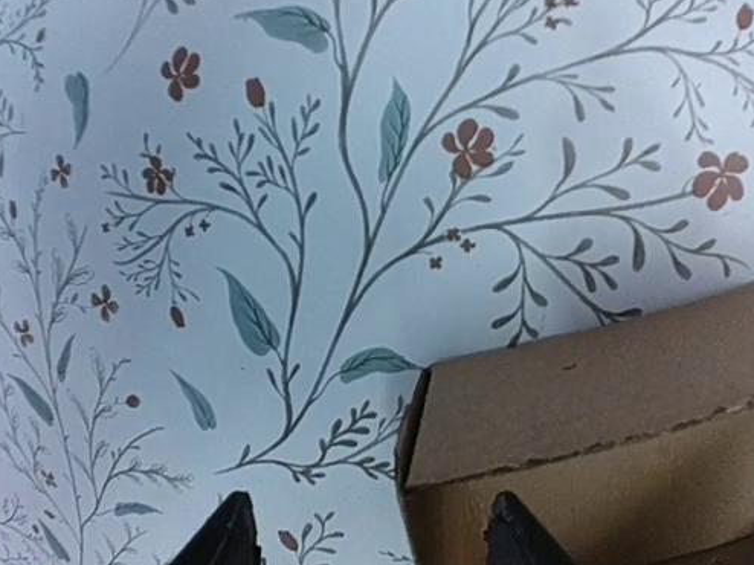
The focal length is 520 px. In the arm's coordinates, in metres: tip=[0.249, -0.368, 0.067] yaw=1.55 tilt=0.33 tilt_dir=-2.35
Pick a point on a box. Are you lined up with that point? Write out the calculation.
Box: at (683, 411)
Where the gripper would land: (422, 393)
Offset right in the image ≈ 0.057 m
Offset up in the image ≈ 0.025 m (as if seen from straight overhead; perspective puts the point's pixel below the landing spot)
Image right, in the arm's axes = (cos(yaw), sin(yaw)) = (cos(1.55), sin(1.55)) = (0.021, 1.000)
Image up, in the arm's axes = (-sin(yaw), cos(yaw)) = (-1.000, 0.021)
Move = offset right × image right + offset up × image up = 0.057 × (0.021, 1.000) + 0.025 × (-1.000, 0.021) = (-0.024, 0.058) m
New position = tip + move = (0.249, -0.368) + (-0.024, 0.058) = (0.225, -0.310) m
Distance to move = √((-0.024)² + 0.058²) = 0.063 m
Lined up (within 0.02 m)? 0.063 ≥ 0.02, so no
